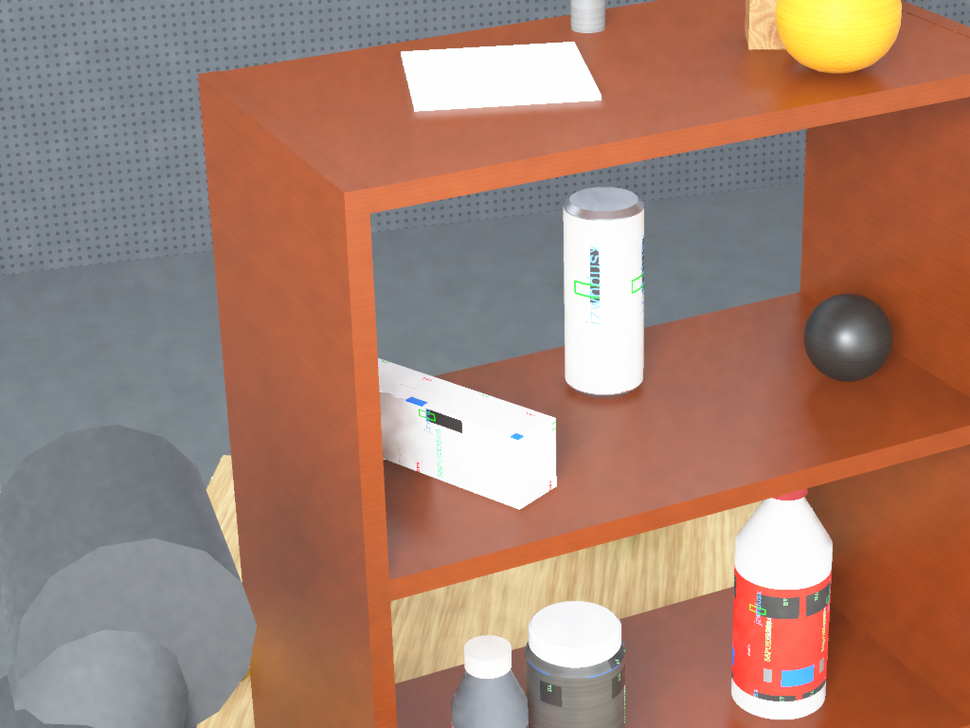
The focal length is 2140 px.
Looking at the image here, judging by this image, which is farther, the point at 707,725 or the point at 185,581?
the point at 707,725

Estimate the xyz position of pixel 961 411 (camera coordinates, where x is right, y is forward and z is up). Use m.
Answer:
(0.312, 1.403, -0.031)

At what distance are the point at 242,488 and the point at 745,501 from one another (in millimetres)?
335

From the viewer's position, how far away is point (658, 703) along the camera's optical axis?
152.9cm

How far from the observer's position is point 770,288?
410.9 centimetres

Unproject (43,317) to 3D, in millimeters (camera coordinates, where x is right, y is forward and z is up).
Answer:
(-843, 4078, 89)

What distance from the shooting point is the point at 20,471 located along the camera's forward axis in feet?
3.334

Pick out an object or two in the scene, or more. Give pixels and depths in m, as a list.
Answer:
- bottle [489,688]: 1.348 m
- box [466,437]: 1.307 m

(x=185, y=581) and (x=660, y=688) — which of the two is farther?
(x=660, y=688)

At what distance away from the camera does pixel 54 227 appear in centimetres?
425.8

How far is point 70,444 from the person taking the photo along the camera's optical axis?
101.1cm

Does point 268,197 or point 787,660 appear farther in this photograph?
point 787,660

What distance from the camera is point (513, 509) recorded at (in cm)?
130.1

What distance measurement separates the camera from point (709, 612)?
1.637 metres

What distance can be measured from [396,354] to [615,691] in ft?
8.276

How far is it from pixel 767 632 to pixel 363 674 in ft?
1.128

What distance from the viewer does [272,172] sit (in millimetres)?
1223

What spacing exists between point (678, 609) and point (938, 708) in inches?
8.72
